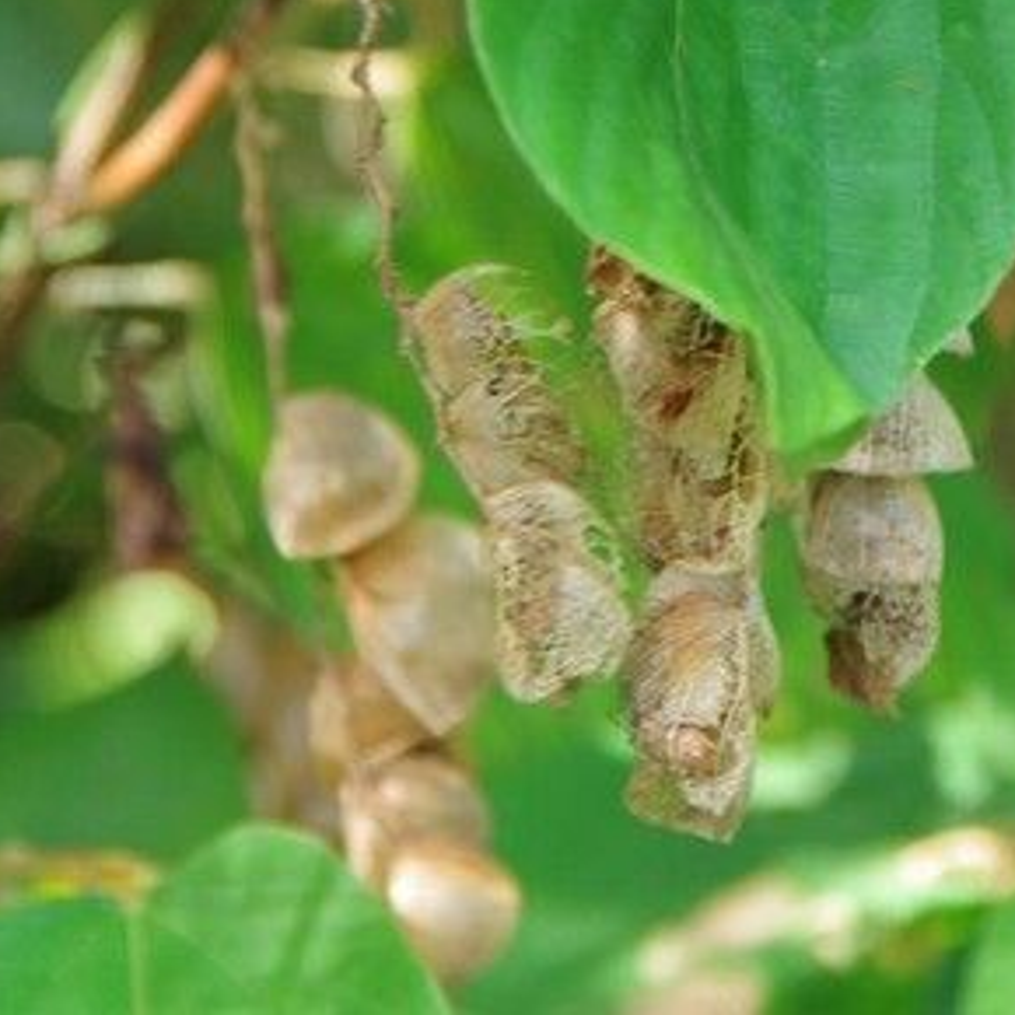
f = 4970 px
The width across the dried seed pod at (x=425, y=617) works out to 1.3 centimeters.
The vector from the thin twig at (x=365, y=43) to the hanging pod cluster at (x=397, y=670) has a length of 7.3 centimeters.
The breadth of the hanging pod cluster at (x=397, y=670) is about 1.7 centimeters.
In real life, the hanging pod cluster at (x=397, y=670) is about 5.5 centimeters long.
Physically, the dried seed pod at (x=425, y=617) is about 2.0 centimeters in length.
